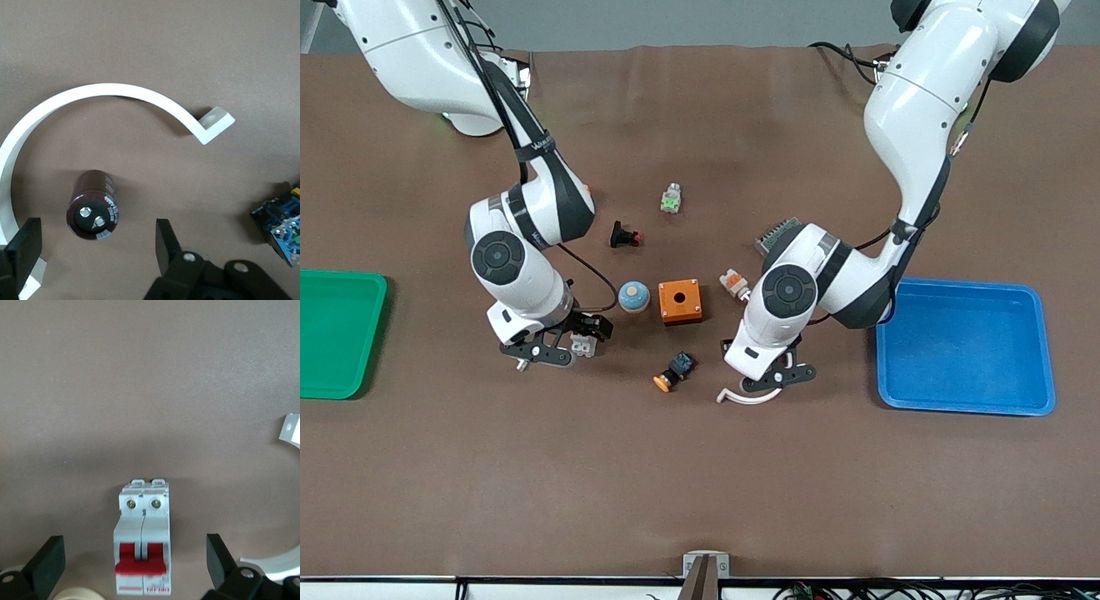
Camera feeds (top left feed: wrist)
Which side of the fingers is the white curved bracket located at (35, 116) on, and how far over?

Best guess: 3.8 centimetres to the left.

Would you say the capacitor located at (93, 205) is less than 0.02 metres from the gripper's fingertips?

No.

